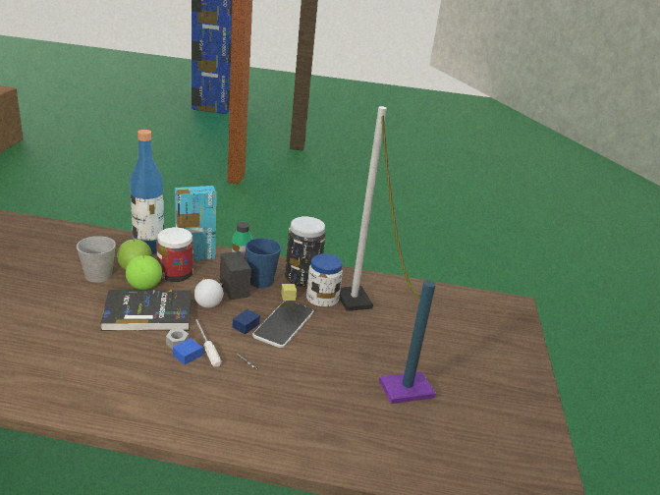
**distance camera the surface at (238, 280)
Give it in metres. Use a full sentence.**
Measured from the camera, the surface at (238, 280) is 1.38 m away.

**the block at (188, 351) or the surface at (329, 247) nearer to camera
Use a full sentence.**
The nearer to the camera, of the block at (188, 351) and the surface at (329, 247), is the block at (188, 351).

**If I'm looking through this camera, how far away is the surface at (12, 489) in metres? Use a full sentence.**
Measured from the camera, the surface at (12, 489) is 1.63 m away.

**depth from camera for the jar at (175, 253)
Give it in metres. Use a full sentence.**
In camera coordinates, the jar at (175, 253) has a depth of 1.40 m.

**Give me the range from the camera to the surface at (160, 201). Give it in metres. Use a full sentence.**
The surface at (160, 201) lies at roughly 1.49 m from the camera.

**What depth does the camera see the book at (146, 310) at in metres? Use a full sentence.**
The book at (146, 310) appears at a camera distance of 1.30 m.

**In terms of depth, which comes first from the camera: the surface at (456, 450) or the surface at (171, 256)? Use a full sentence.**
Depth-wise, of the surface at (456, 450) and the surface at (171, 256), the nearer is the surface at (456, 450).

